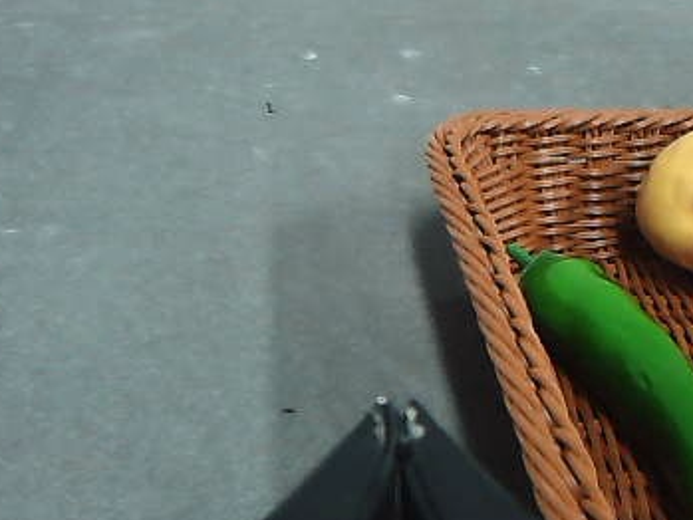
Question: Give me the depth of the spot at pixel (602, 143). Tell me briefly.
Answer: 0.363 metres, roughly.

Question: How far is the spot at pixel (668, 380) from me, looking through this camera? Tell me briefly.
Answer: Roughly 0.261 metres from the viewpoint.

Question: Find the distance between the spot at pixel (221, 217) and the camera. Tell me briefly.
Answer: It's 0.408 metres away.

Question: What distance is there between the spot at pixel (493, 332) and the spot at pixel (602, 143)? Tell me briefly.
Answer: ~0.150 metres

